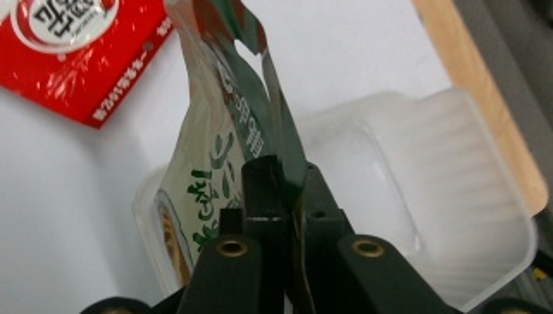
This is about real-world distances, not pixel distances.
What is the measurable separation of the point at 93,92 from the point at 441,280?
11.73 inches

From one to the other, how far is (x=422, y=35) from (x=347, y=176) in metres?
0.187

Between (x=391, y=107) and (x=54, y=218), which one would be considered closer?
(x=54, y=218)

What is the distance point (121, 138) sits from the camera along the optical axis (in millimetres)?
256

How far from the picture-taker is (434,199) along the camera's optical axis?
32.0cm

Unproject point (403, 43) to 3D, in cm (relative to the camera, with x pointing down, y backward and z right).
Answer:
(-11.3, -38.8, 12.6)

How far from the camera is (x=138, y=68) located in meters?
0.258

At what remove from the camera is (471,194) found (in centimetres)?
29.4

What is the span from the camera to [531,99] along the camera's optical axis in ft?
4.734

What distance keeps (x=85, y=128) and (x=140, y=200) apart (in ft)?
0.208

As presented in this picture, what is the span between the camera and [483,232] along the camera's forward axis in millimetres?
293

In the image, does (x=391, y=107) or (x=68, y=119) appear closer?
(x=68, y=119)

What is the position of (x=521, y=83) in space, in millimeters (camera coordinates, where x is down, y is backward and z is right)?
(-267, -1444, 888)

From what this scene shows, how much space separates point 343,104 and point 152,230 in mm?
197

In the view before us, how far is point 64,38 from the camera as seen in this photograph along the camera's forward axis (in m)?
0.252

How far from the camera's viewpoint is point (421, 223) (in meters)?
0.330

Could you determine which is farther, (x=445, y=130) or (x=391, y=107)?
(x=391, y=107)

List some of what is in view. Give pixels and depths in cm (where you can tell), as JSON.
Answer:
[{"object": "clear plastic tray", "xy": [438, 207]}, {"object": "red snack bag", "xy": [26, 16], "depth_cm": 24.8}]
